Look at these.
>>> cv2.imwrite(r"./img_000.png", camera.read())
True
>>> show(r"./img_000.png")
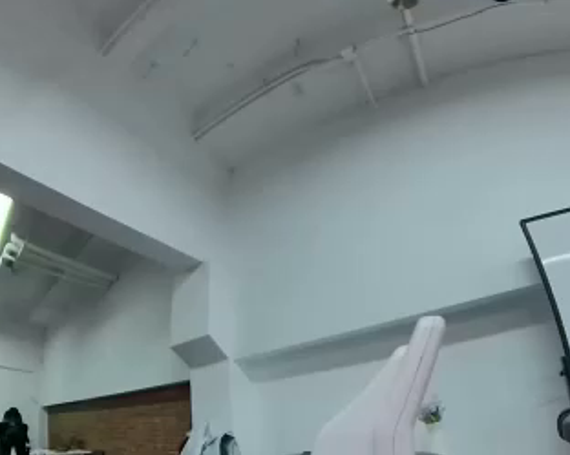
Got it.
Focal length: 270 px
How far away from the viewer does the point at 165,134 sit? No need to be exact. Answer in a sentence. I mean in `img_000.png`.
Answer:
I'd estimate 2.1 m.
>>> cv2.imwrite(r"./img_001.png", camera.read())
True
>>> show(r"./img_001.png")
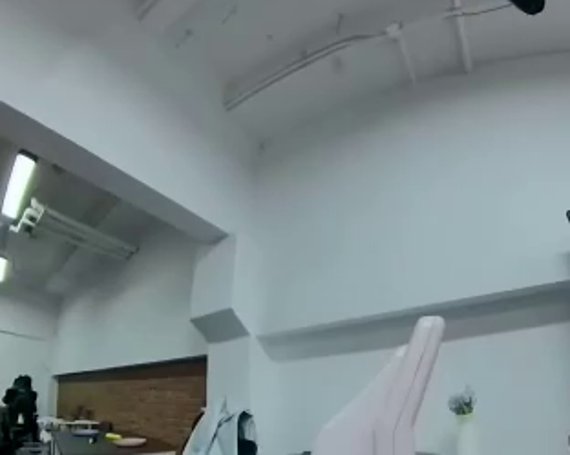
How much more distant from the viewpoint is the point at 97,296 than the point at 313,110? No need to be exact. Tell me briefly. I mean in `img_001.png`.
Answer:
About 1.7 m.
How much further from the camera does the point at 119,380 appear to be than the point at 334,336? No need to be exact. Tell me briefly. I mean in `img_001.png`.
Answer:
Roughly 1.4 m farther from the camera.
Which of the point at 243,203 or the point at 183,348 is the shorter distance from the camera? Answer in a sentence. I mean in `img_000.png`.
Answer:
It looks like the point at 183,348 is nearer.
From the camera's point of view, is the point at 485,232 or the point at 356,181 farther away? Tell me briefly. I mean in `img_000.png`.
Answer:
The point at 356,181.
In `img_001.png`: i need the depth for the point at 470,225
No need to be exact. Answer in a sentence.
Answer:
The camera is 1.1 m from the point at 470,225.
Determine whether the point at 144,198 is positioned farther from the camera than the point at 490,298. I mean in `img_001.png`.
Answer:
Yep.
